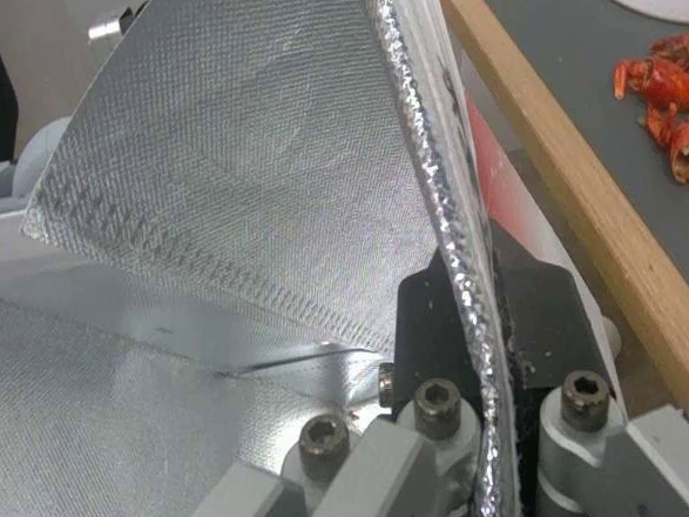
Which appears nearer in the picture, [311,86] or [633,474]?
[633,474]

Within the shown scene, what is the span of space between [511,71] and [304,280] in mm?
319

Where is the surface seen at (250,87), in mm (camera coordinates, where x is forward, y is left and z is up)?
(174, 27, 38)

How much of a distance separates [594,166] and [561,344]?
0.999 ft

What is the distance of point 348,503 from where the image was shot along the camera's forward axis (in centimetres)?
7.4

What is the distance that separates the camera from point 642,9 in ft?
1.583

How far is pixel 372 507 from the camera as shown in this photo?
0.242 feet

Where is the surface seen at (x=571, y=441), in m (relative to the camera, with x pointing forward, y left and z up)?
(0.088, -0.037, -0.022)

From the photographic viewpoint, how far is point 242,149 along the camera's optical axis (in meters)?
0.184

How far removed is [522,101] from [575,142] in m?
0.056

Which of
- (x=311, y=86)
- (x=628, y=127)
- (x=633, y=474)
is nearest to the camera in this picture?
(x=633, y=474)

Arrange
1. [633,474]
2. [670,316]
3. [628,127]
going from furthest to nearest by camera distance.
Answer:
[628,127], [670,316], [633,474]

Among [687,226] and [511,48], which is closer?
[687,226]

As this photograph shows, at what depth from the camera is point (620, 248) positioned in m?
0.321

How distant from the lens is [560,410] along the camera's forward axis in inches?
3.65

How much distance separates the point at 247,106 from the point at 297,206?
0.102 ft

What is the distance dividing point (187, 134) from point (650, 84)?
35.8 cm

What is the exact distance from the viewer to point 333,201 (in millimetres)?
193

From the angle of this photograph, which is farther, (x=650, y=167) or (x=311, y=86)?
(x=650, y=167)

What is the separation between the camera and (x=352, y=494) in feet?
0.246

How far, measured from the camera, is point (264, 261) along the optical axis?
204 millimetres

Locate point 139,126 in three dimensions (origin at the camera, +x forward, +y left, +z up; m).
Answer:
(0.175, 0.059, 0.029)

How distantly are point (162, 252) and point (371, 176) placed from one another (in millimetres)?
71
